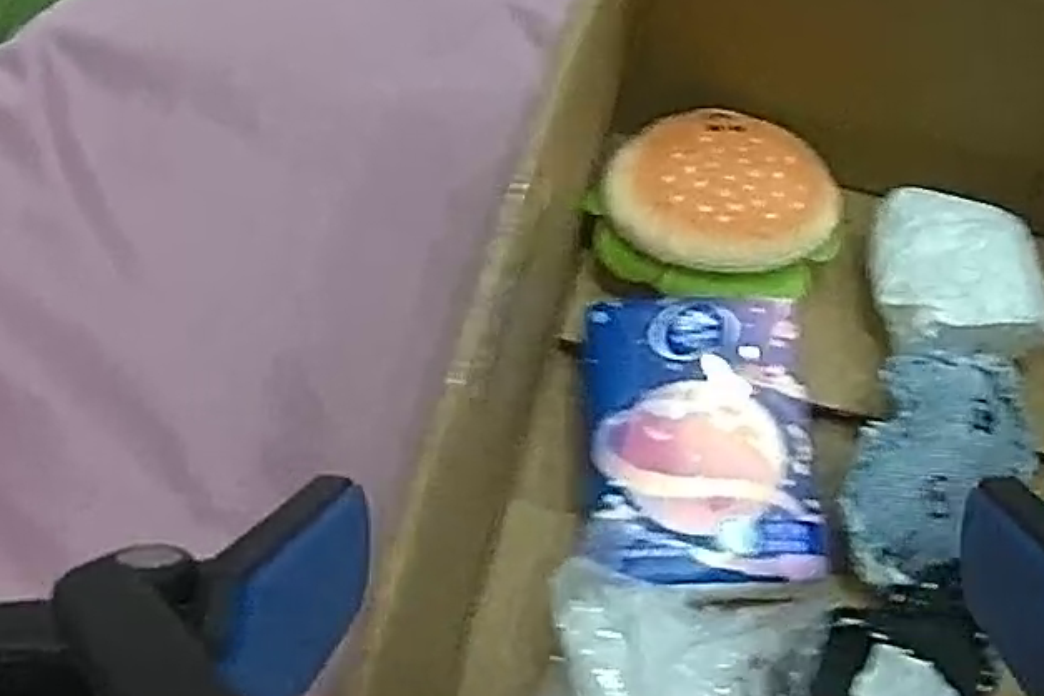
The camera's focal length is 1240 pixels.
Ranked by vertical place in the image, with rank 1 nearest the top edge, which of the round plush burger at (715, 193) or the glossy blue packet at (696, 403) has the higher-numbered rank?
the glossy blue packet

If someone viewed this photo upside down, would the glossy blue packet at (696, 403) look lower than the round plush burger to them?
no

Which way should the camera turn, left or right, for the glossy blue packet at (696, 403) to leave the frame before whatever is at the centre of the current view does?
left

